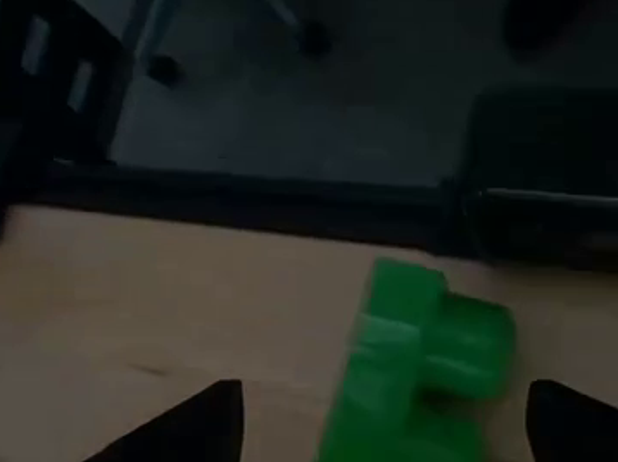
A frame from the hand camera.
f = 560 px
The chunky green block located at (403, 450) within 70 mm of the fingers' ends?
Yes.
